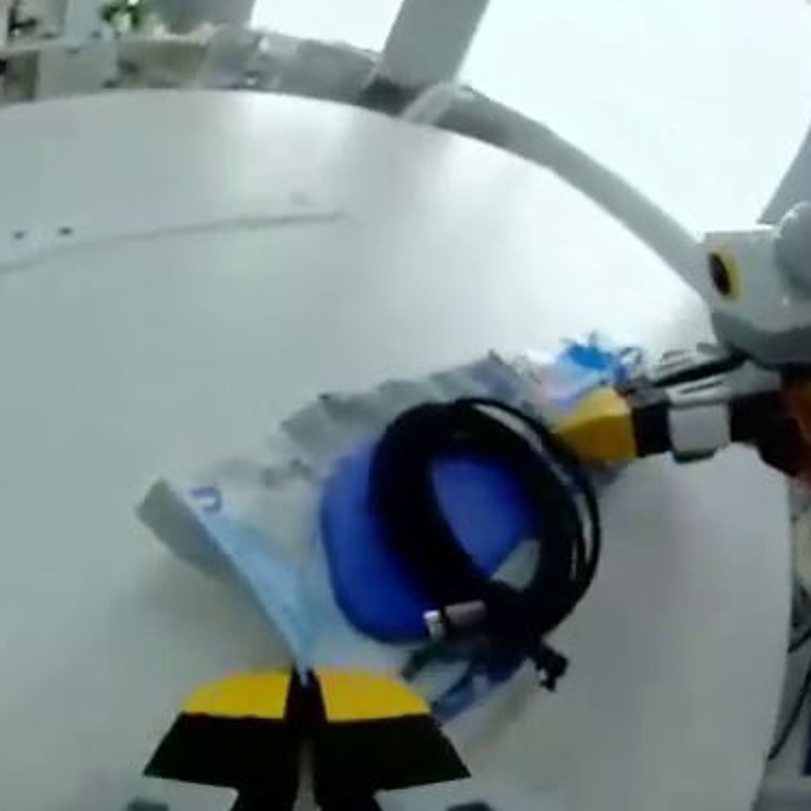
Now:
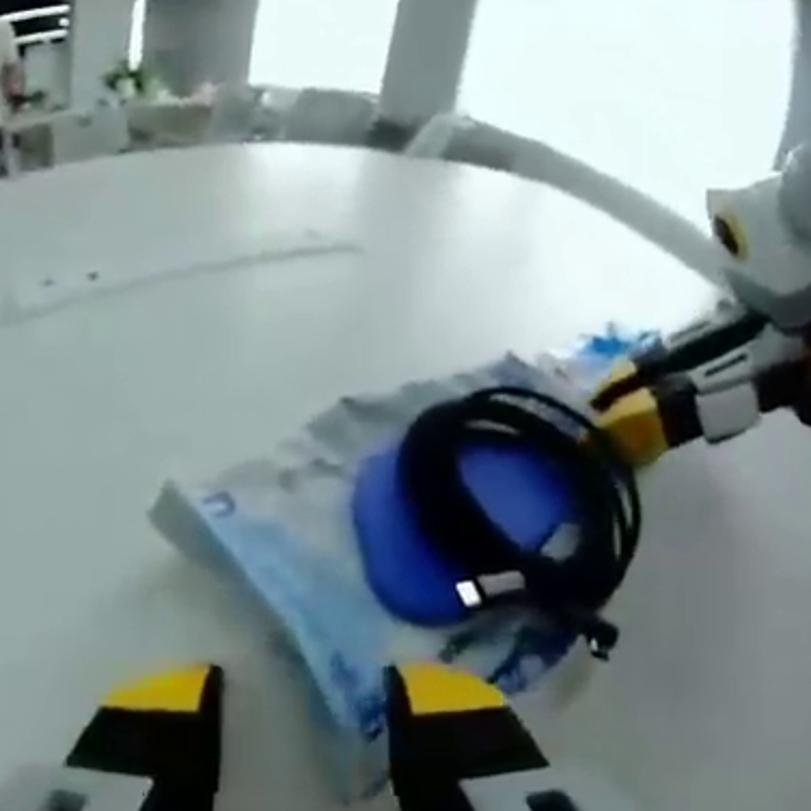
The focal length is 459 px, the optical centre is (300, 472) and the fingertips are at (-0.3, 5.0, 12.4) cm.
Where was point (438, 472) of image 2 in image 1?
[410, 486]
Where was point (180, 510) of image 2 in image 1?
[171, 507]
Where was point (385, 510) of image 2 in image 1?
[353, 518]
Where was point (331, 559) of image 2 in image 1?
[303, 567]
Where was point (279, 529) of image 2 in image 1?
[259, 531]
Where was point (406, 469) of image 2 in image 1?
[379, 478]
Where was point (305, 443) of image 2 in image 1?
[282, 442]
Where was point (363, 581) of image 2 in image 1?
[328, 590]
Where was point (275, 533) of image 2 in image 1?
[256, 536]
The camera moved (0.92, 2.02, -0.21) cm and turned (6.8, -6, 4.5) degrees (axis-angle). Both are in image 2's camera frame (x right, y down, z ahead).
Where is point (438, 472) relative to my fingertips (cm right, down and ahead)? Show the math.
Same point in image 1: (410, 486)
Lens distortion: small
Corrected for the turn = (410, 486) rotated by (-6.8, 6, -4.5) degrees = (467, 531)
Disparity in y = 531 - 472 = 59 px
Pixels from centre = 531 - 472 = 59 px
Depth = (focal length · move down - pixels from centre · move ahead) / disparity = (459 · 2.02 - 59 · (-0.21)) / 59 = (927.18 - (-12.39)) / 59 = 939.57 / 59 = 15.9 cm
Right of the camera = (x - centre x) · depth / focal length = (438 - 300) · 15.9 / 459 = 4.8 cm
Down from the camera = (y - centre y) · depth / focal length = (472 - 472) · 15.9 / 459 = 0.0 cm
Offset = (right, down, depth) - fingertips = (4.8, 0.0, 15.9) - (-0.3, 5.0, 12.4) = (5.1, -5.0, 3.5) cm
Between the fingers? no
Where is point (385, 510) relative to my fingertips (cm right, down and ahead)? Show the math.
Same point in image 1: (353, 518)
Lens distortion: small
Corrected for the turn = (353, 518) rotated by (-6.8, 6, -4.5) degrees = (410, 569)
Disparity in y = 569 - 510 = 59 px
Pixels from centre = 569 - 472 = 97 px
Depth = (focal length · move down - pixels from centre · move ahead) / disparity = (459 · 2.02 - 97 · (-0.21)) / 59 = (927.18 - (-20.37)) / 59 = 947.55 / 59 = 16.1 cm
Right of the camera = (x - centre x) · depth / focal length = (385 - 300) · 16.1 / 459 = 3.0 cm
Down from the camera = (y - centre y) · depth / focal length = (510 - 472) · 16.1 / 459 = 1.3 cm
Offset = (right, down, depth) - fingertips = (3.0, 1.3, 16.1) - (-0.3, 5.0, 12.4) = (3.3, -3.7, 3.7) cm
Between the fingers? no
